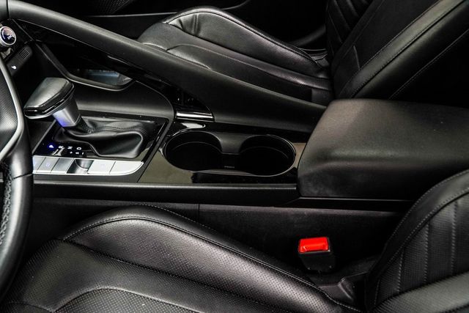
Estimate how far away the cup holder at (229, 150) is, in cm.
68.0
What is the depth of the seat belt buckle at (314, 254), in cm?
62.8
